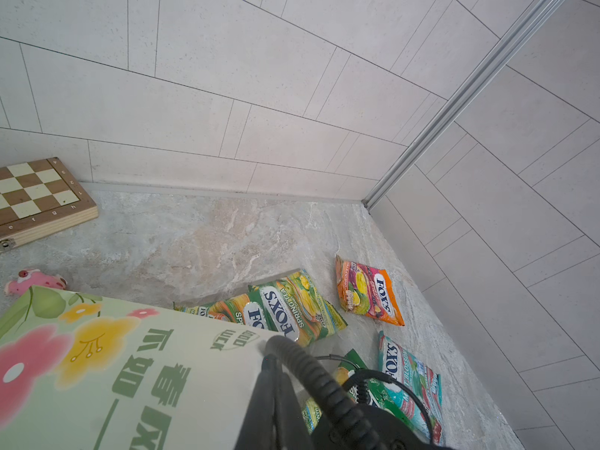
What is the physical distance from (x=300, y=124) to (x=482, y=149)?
0.459m

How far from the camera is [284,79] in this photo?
1.603ft

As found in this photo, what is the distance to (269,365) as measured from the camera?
0.301 feet

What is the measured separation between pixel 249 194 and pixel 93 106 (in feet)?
1.104

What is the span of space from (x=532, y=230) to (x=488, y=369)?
32.9cm

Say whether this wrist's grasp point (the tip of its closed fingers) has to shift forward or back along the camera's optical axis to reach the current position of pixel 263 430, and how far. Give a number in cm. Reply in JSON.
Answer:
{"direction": "back", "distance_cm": 2.8}

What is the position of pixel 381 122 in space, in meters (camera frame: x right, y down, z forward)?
(0.200, -0.239, 0.682)

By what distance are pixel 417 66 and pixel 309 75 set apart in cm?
25.9

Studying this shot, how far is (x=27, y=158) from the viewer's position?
1.230ft

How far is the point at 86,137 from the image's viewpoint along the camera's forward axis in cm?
39.8

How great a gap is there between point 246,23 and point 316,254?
43.1 centimetres

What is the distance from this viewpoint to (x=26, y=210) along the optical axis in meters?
0.317

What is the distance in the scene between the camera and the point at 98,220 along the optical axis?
1.287 feet

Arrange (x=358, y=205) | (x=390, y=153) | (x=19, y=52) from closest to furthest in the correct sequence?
(x=19, y=52) < (x=390, y=153) < (x=358, y=205)

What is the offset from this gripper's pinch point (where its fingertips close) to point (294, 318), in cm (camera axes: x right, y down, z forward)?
(0.1, 9.5, 33.5)

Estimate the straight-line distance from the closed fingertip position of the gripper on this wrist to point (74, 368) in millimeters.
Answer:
140

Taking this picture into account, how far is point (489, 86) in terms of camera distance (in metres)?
0.682

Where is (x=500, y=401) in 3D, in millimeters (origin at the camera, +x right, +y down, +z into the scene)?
(475, 395, 646)

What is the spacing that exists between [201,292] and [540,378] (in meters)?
0.741

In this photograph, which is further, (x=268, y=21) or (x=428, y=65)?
(x=428, y=65)

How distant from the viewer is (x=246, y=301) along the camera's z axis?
0.404 metres

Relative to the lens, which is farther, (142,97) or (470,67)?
(470,67)

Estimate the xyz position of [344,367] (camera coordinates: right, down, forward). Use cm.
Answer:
(7.3, 22.8, 42.9)

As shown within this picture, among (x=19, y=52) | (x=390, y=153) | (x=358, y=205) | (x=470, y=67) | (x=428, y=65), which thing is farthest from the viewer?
(x=358, y=205)

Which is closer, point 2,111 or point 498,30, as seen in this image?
point 2,111

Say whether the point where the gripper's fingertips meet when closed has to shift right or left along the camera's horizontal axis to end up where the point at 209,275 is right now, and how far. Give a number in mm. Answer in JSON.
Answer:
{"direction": "left", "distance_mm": 152}

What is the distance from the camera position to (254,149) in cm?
57.3
